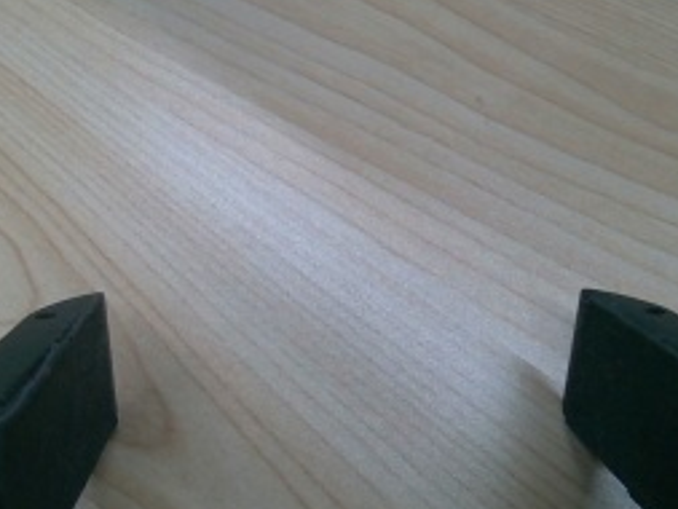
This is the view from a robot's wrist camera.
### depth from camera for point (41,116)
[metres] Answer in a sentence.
It's roughly 0.132 metres from the lens.

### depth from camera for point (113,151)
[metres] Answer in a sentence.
It's roughly 0.128 metres from the lens.

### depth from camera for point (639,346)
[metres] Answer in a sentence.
It's roughly 0.076 metres from the lens.

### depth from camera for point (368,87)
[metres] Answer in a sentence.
It's roughly 0.144 metres from the lens.

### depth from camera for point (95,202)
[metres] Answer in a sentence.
It's roughly 0.121 metres from the lens.

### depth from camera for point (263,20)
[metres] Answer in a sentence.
It's roughly 0.154 metres from the lens.

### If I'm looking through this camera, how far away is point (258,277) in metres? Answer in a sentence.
The camera is 0.114 metres from point (258,277).

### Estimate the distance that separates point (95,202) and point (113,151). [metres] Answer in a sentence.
The distance is about 0.014 metres.

